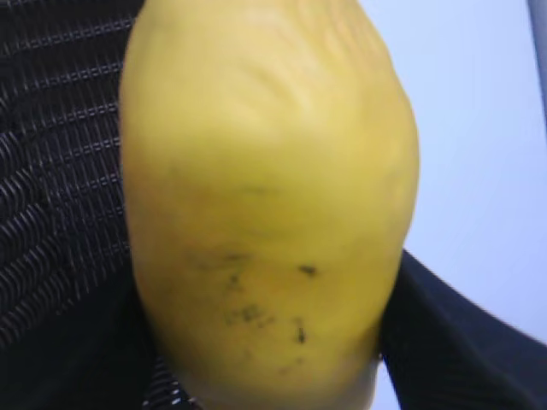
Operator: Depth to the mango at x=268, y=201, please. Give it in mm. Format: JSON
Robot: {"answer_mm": 75}
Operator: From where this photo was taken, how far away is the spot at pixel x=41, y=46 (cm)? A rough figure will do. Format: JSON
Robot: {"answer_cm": 23}
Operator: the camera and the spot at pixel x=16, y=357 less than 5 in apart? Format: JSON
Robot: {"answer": true}
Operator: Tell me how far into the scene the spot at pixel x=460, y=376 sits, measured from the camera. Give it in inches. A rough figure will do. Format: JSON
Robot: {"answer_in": 3}
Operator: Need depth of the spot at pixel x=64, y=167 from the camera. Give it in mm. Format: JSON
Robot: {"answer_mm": 243}
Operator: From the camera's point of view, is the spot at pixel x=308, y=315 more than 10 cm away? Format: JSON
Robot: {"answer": false}
